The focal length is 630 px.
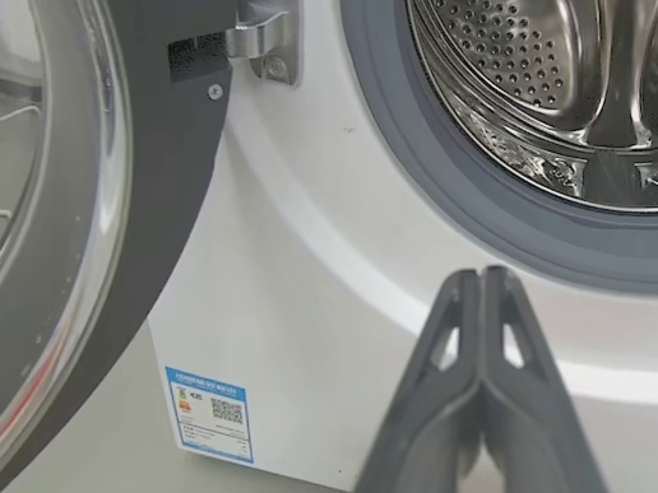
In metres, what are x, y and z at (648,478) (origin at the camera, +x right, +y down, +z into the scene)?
(0.237, 0.178, 0.435)

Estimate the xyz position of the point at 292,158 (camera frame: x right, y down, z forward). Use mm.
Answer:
(-21, -54, 407)

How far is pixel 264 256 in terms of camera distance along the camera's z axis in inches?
17.12

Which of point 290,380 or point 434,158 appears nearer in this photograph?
point 434,158

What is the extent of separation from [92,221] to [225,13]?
0.460ft

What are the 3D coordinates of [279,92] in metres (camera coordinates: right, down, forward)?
(-0.027, -0.089, 0.383)

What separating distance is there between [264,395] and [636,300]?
0.983 feet

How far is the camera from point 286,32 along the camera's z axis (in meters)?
0.356

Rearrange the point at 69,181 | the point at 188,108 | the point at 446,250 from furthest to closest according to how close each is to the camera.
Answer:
1. the point at 446,250
2. the point at 188,108
3. the point at 69,181

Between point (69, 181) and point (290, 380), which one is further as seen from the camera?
point (290, 380)

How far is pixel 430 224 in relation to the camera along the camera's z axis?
398 millimetres

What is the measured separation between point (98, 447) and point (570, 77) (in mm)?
616

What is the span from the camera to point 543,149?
71.6 centimetres

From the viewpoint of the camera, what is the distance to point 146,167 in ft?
1.033

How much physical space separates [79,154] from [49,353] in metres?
0.065

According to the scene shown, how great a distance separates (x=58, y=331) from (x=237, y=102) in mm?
196

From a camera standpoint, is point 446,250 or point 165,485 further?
point 165,485

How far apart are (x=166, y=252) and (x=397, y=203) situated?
0.134 meters

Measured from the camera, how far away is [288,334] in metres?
0.473

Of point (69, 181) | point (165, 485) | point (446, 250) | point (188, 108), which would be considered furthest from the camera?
point (165, 485)

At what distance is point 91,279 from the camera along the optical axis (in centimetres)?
21.8

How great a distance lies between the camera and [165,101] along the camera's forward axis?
308mm

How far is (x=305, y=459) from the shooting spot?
1.857ft
